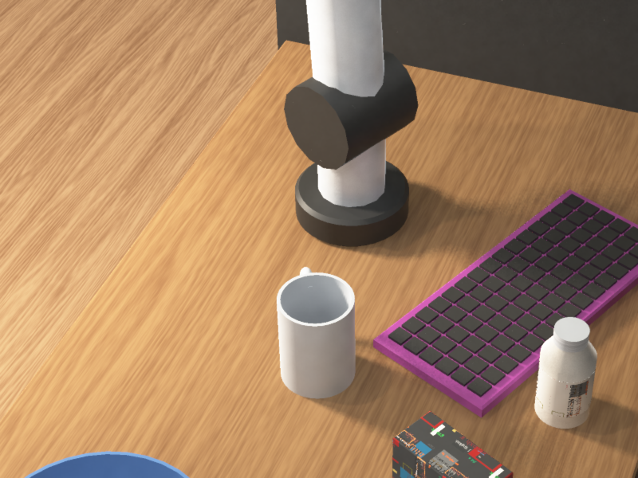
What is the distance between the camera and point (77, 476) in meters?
1.216

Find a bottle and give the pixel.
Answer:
[566,375]

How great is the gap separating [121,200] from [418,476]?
5.514 feet

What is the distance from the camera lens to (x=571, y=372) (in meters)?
1.265

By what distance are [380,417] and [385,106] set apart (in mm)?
303

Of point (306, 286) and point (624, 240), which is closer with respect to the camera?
point (306, 286)

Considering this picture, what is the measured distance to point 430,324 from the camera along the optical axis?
4.569 feet

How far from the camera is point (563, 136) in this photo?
1.630 metres

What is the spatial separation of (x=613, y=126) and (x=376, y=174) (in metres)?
0.320

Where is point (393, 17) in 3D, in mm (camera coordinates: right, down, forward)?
(86, -254, 1706)

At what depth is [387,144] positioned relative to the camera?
1626 millimetres

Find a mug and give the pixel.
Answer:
(317, 346)

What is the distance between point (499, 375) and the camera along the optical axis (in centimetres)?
133.7

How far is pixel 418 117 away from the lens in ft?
5.455

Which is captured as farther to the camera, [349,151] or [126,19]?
[126,19]

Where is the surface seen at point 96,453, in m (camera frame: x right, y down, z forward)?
(-0.182, 0.175, 1.213)

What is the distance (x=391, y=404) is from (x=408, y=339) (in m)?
0.072

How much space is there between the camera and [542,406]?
4.287 feet

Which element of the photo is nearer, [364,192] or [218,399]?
[218,399]
